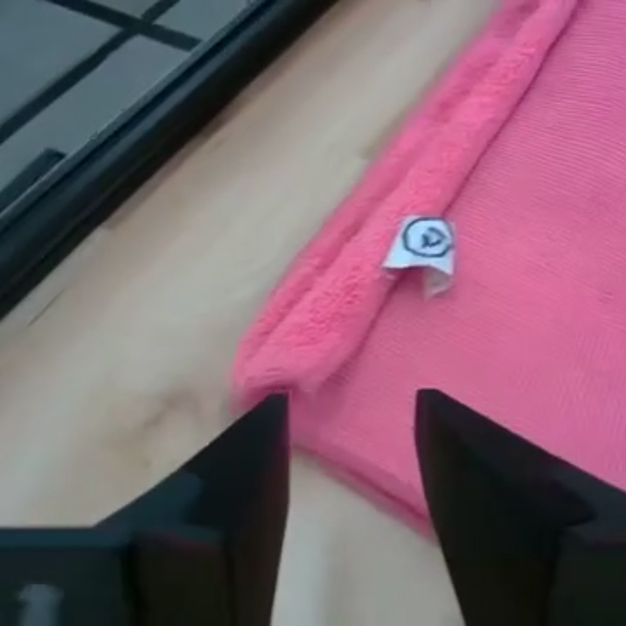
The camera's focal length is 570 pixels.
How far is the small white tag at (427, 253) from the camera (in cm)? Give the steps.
Physical span ~ 2.2 cm
Edges: (397, 237), (452, 266)
Span in pixels = sqrt((452 - 397)**2 + (266 - 237)**2) = 62 px
Depth = focal length * physical span / span in pixels = 570 * 2.2 / 62 = 20.2 cm
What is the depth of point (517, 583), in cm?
6.7
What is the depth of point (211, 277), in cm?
21.2
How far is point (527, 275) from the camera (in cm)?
19.8
